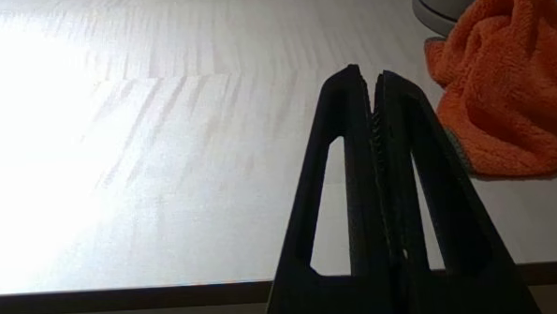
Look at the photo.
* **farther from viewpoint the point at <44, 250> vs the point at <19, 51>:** The point at <19, 51>
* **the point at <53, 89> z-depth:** 48.9 centimeters
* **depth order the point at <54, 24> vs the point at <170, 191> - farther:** The point at <54, 24>
